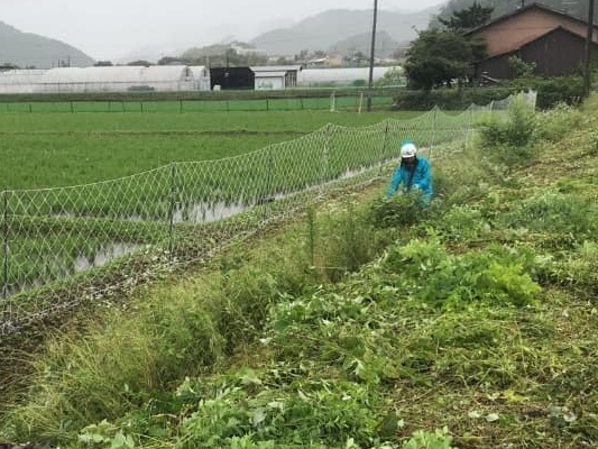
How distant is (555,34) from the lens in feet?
140

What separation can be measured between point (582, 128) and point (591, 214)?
12.9 metres

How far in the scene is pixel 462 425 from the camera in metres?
3.21

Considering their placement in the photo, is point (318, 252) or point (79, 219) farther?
point (79, 219)

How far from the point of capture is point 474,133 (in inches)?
760

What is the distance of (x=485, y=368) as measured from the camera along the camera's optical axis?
3750mm

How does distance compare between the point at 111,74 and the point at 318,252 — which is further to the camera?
the point at 111,74

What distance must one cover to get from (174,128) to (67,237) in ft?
60.7

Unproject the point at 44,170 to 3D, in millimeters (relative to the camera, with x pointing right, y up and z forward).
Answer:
(-6137, 1324, 15001)

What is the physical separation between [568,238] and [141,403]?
4.05m

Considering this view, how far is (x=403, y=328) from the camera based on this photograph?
4.26m

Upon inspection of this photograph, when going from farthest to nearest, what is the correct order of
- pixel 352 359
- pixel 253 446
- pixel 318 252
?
pixel 318 252
pixel 352 359
pixel 253 446

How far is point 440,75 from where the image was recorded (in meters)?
38.7

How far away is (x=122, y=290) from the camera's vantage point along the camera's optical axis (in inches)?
285

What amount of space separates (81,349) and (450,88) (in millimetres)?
39329

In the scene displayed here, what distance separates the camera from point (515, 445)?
3019 millimetres

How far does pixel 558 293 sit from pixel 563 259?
0.69 m

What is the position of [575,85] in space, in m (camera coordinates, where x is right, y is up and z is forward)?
(13.96, 7.03, 35.60)

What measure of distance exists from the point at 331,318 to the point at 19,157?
15.3 meters

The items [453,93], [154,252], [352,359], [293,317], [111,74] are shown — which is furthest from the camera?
[111,74]

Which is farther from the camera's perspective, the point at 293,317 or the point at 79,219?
the point at 79,219

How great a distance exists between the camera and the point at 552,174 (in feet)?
34.5

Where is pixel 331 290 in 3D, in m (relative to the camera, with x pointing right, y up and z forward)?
(0.25, -0.53, 5.18)
